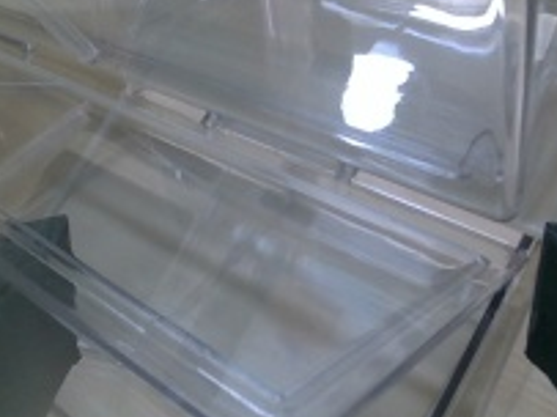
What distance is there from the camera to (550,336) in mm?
97

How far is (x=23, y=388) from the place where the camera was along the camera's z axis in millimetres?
79

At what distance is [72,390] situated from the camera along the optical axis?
9.79 inches

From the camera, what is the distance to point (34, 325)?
81mm

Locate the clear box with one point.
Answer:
[248,231]
